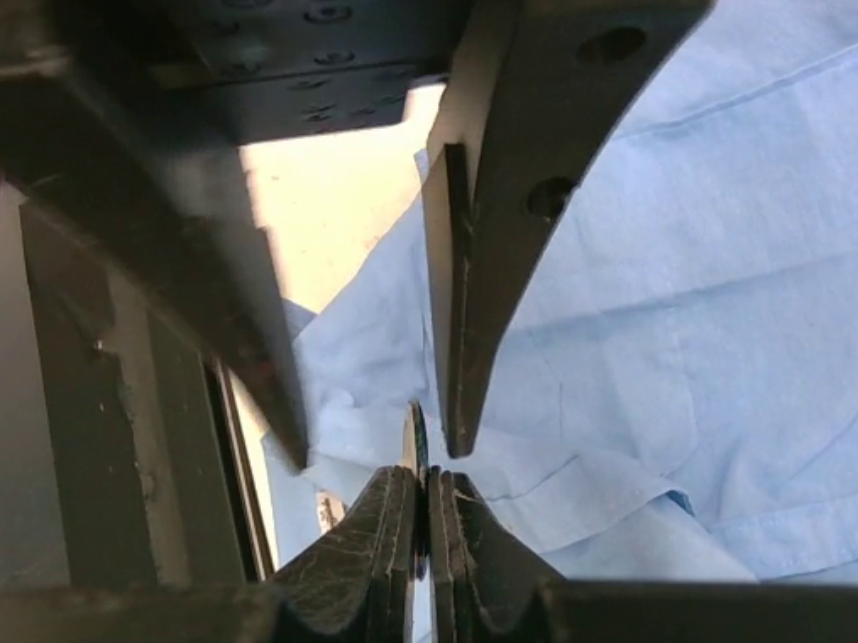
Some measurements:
Question: Along the gripper's pointing direction, would the light blue shirt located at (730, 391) lie beyond a 300mm advance?
Answer: No

Question: Side offset from my fingertips to the light blue shirt in mm? Use a full sentence.
Answer: The lateral move that lines the hand up with the light blue shirt is 154mm to the right.

